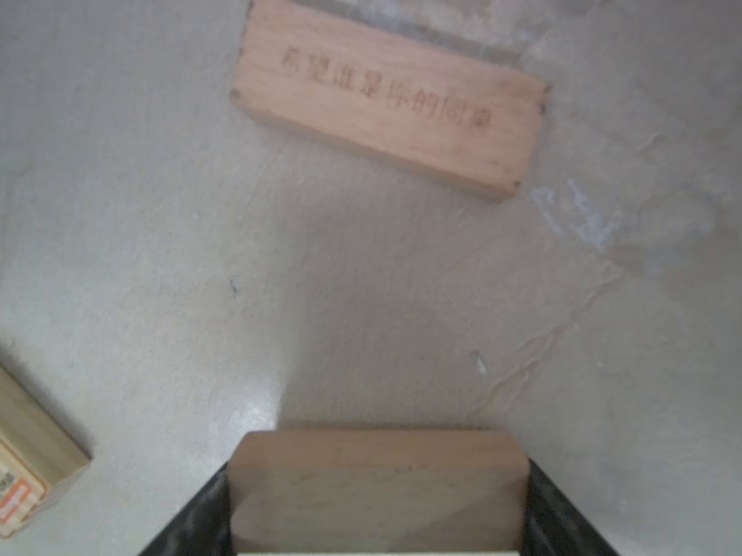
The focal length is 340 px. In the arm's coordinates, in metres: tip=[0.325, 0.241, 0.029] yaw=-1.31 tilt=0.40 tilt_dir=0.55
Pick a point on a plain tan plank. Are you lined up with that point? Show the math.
Plain tan plank: pixel (375, 495)
Spot straight below the gripper: (373, 484)
Offset right in the image: about 0.002 m
Offset up in the image: about 0.005 m, ignoring height (the point only appears below the landing spot because of the viewpoint)
Image right, in the arm's axes = (cos(yaw), sin(yaw)) = (cos(-1.31), sin(-1.31)) = (0.258, -0.966)
Image up, in the arm's axes = (-sin(yaw), cos(yaw)) = (0.966, 0.258)
Move = offset right * image right + offset up * image up = 0.002 * (0.258, -0.966) + 0.005 * (0.966, 0.258) = (0.005, -0.001) m
New position = tip + move = (0.325, 0.241) + (0.005, -0.001) = (0.330, 0.240) m
Distance to move = sqrt(0.005^2 + (-0.001)^2) = 0.005 m
Lined up (within 0.02 m)? 0.005 < 0.02, so yes
